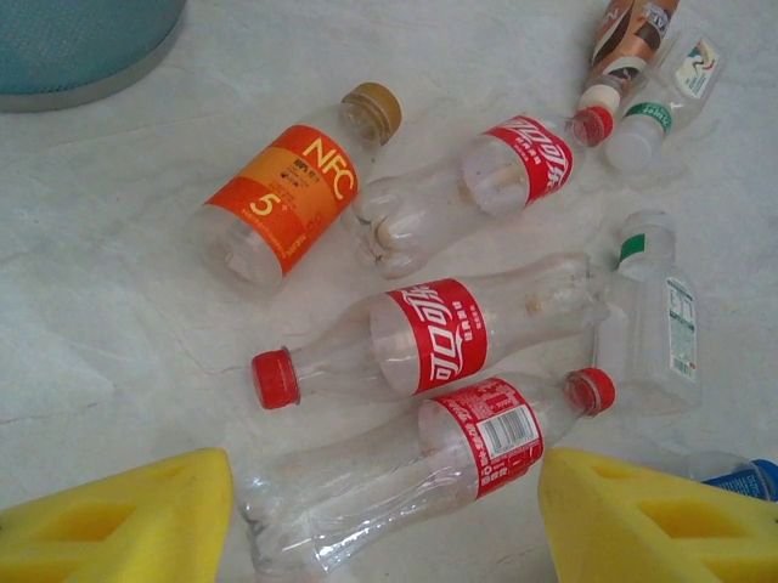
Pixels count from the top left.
Operator: After rotating the image 180 degrees, is the orange-label bottle at (x=289, y=193) on the right or left of the white-capped bottle at (x=647, y=339)? Answer in JSON.
Robot: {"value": "right"}
Operator: Is it false or true that the white-capped bottle at (x=647, y=339) lies on the side of the orange-label bottle at (x=289, y=193) opposite the right? Answer in JSON.
Robot: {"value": "false"}
